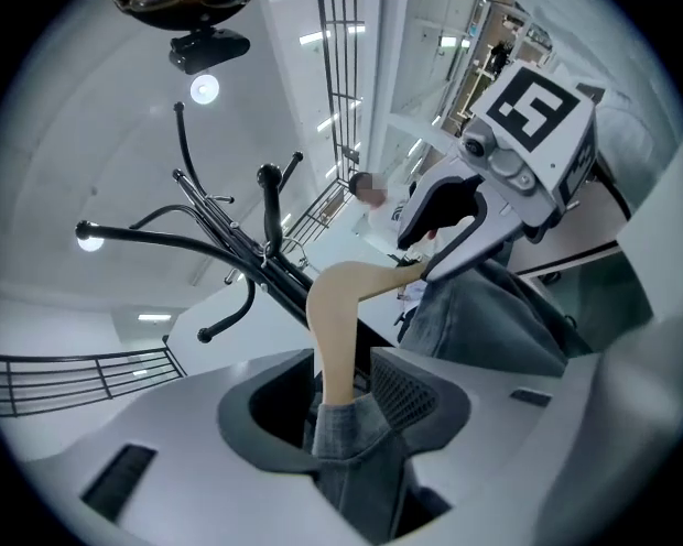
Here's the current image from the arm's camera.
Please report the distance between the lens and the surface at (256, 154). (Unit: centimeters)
369.4 cm

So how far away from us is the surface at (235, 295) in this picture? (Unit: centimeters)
237.2 cm

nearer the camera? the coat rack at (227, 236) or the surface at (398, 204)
the coat rack at (227, 236)

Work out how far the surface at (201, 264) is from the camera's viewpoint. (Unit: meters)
4.196 m

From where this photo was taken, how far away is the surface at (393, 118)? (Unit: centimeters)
211.5 cm

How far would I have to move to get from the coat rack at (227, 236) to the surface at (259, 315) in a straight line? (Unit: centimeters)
237.5 cm

